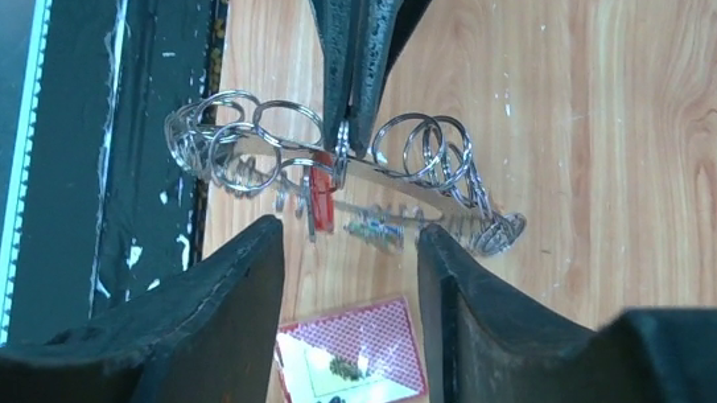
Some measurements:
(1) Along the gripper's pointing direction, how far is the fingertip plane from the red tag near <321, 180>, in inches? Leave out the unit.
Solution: 0.6
